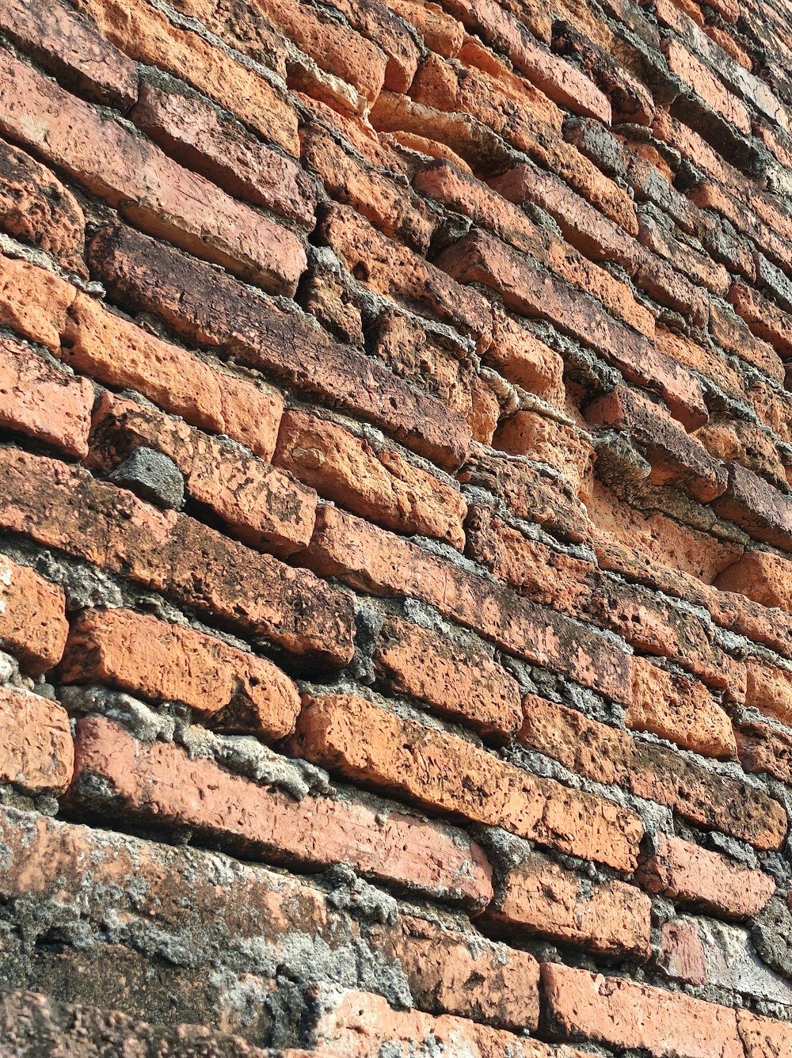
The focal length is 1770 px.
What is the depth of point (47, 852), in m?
0.88
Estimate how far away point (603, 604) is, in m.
1.29
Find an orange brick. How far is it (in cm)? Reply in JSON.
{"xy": [279, 818], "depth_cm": 98.9}
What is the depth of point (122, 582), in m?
0.97
